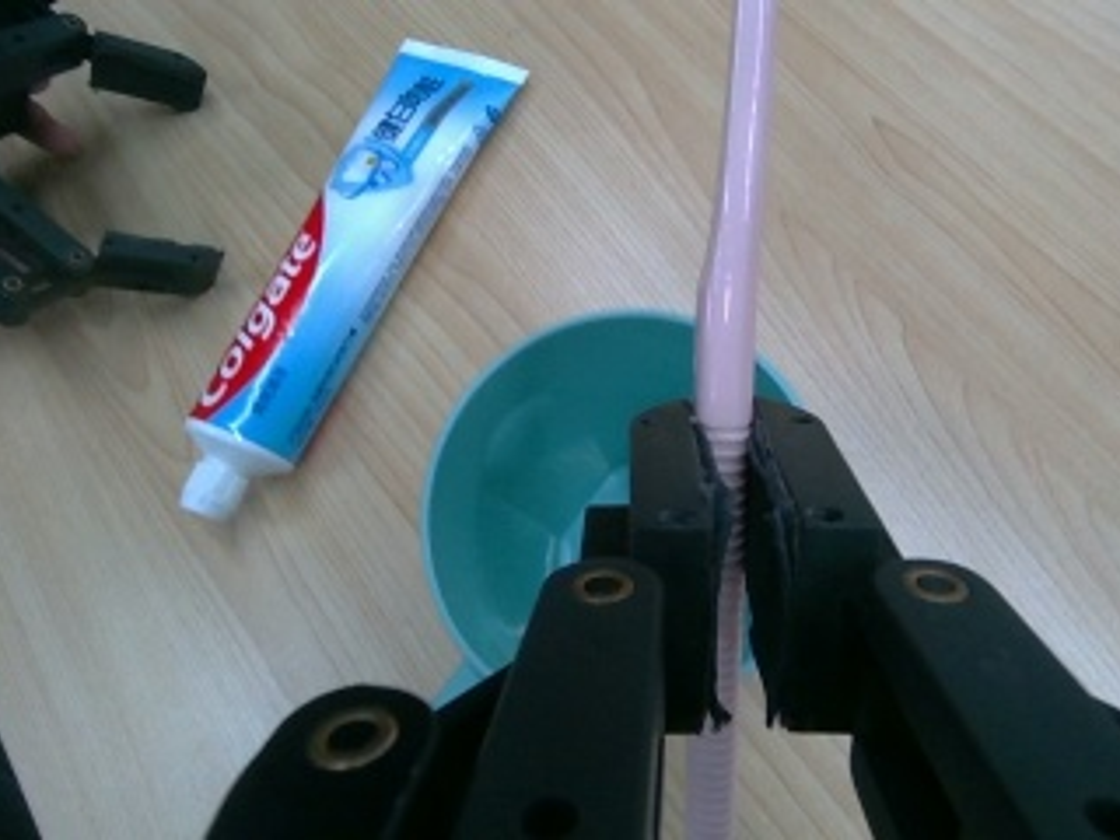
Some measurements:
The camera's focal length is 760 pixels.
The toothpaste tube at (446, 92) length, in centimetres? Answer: 20.8cm.
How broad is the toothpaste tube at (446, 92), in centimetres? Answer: 3.7cm.
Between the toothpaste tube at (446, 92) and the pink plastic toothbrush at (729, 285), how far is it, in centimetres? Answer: 26.3cm.
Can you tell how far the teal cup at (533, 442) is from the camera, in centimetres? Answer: 20.3cm.
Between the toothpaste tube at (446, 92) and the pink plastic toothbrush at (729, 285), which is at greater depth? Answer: The toothpaste tube.
